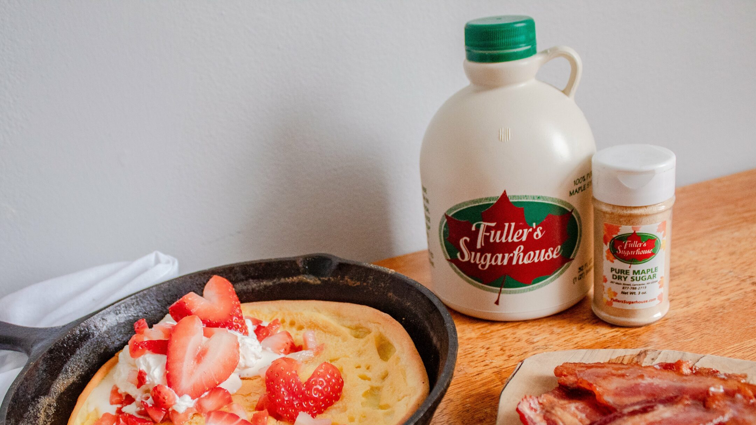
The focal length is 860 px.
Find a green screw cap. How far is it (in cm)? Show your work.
Location: (499, 39)
Edges: (464, 42), (535, 34)
Size in the image = √((535 − 464)² + (42 − 34)²) = 71 px
Physical size ≈ 4.1 cm
Depth = focal length × physical size ÷ size in the image = 860 × 4.1 ÷ 71 = 49.7 cm
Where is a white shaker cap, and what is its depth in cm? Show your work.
Location: (634, 175)
Edges: (592, 177), (675, 173)
Size in the image = √((675 − 592)² + (177 − 173)²) = 83 px
Physical size ≈ 4.7 cm
Depth = focal length × physical size ÷ size in the image = 860 × 4.7 ÷ 83 = 48.7 cm
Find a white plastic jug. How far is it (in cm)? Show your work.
Location: (509, 182)
Edges: (506, 18), (509, 319)
Size in the image = √((509 − 506)² + (319 − 18)²) = 301 px
Physical size ≈ 17.9 cm
Depth = focal length × physical size ÷ size in the image = 860 × 17.9 ÷ 301 = 51.1 cm
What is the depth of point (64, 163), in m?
0.570
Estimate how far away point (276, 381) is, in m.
0.461
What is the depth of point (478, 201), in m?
0.511
